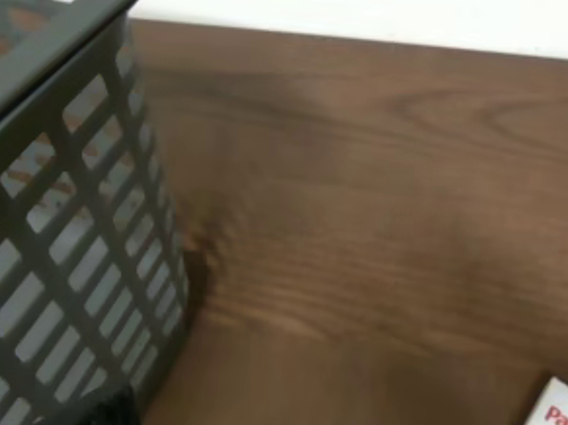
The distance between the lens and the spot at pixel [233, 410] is 42.4 centimeters.
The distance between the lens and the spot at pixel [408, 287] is 46.0 centimeters.
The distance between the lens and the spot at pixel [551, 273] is 44.7 centimeters.
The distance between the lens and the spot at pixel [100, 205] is 30.7 centimeters.
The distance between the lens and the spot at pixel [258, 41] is 67.0 centimeters.
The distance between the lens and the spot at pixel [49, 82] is 22.9 centimeters.
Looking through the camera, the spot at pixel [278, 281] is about 48.0 centimeters away.
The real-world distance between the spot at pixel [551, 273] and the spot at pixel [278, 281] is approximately 20.4 centimeters.
